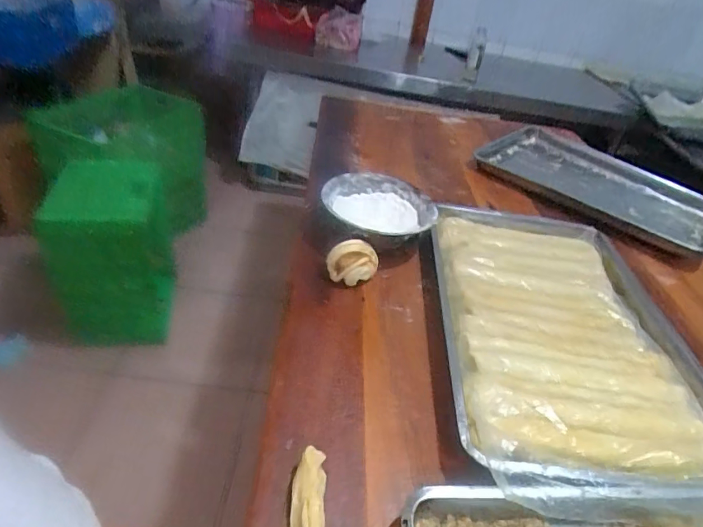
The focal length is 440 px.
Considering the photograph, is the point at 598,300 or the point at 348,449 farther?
the point at 598,300

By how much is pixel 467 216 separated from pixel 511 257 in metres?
0.136

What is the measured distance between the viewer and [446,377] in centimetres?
62.4

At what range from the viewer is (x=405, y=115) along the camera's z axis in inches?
70.51

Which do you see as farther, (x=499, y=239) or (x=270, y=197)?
(x=270, y=197)

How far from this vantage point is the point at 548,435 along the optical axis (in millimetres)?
548

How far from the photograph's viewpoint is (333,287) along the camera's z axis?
753 millimetres

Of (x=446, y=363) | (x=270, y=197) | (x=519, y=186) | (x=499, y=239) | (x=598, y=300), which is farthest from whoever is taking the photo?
(x=270, y=197)

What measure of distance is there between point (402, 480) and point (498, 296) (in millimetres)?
376

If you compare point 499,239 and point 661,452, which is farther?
point 499,239

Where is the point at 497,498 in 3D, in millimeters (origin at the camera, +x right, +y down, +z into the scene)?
(153, 247, 461)

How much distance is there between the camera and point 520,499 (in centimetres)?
46.3

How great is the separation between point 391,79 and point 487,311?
138.2 centimetres

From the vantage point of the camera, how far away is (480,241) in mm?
903

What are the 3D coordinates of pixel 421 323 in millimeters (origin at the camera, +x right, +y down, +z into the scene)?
(115, 99, 726)

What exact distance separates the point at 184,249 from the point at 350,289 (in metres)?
1.296

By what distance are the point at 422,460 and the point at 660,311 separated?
586 mm

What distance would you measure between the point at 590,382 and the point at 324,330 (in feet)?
1.302

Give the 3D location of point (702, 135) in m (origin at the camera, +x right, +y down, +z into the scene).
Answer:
(1.430, -0.521, 1.790)

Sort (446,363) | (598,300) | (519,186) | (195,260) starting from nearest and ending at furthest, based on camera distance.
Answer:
1. (446,363)
2. (598,300)
3. (519,186)
4. (195,260)

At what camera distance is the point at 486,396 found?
22.75 inches

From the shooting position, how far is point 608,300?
79.5cm

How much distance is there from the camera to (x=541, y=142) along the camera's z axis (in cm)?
146.1
